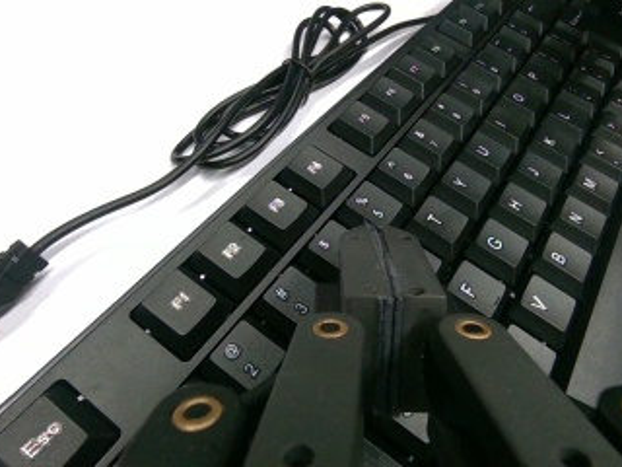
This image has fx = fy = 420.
camera to the point at (440, 248) distance pls
approximately 12.5 cm
Is the point at (276, 61) farther from the camera than the point at (463, 203), or is it the other way around?
the point at (276, 61)
Would you say the point at (407, 250) lies more than 6 cm from where the camera is?
yes
